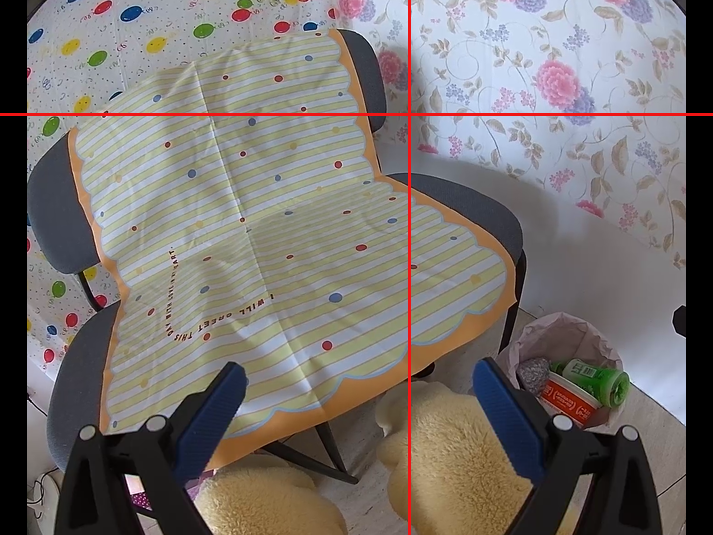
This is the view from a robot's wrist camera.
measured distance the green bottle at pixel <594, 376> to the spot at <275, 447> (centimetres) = 53.1
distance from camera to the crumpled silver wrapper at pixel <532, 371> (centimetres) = 48.4
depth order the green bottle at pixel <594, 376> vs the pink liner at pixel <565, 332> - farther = pink liner
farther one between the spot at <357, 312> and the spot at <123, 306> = spot at <123, 306>
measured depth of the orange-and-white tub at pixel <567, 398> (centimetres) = 35.1
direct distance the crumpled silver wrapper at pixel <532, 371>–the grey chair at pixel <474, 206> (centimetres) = 36.9
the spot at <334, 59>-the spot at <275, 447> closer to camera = spot at <275, 447>
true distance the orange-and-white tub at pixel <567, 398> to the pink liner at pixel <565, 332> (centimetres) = 15.8
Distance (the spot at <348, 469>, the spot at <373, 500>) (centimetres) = 10.1
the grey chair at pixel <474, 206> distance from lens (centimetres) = 41.6
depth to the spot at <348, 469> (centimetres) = 54.6
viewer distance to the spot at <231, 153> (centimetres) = 43.0
